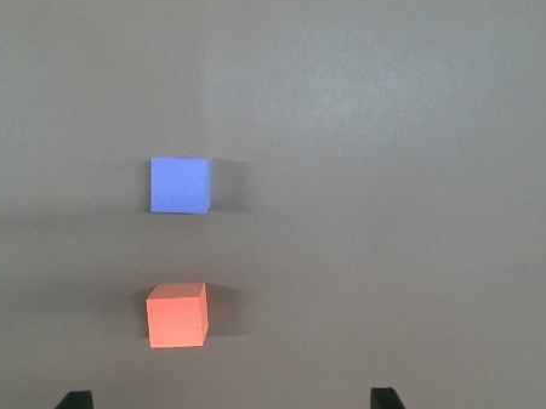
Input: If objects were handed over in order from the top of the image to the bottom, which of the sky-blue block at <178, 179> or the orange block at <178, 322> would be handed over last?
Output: the orange block
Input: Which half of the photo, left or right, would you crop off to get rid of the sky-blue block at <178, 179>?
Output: left
